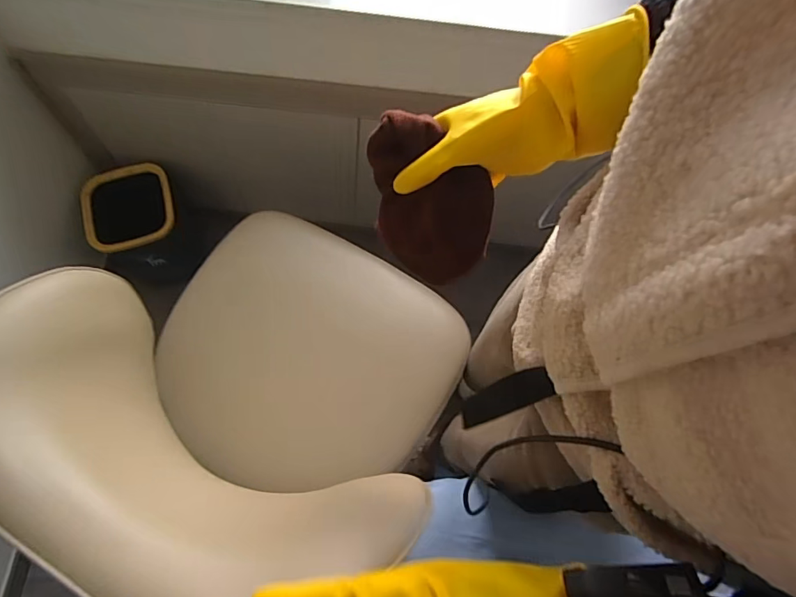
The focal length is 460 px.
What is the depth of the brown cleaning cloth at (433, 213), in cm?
43.0
